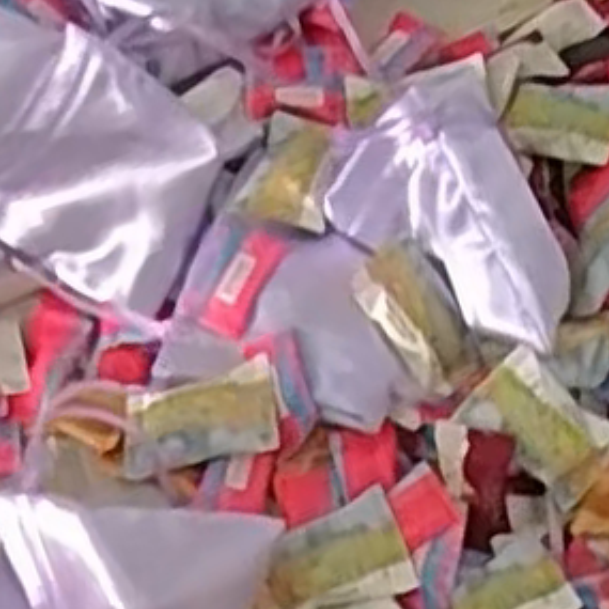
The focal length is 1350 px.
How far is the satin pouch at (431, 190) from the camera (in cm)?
66.5
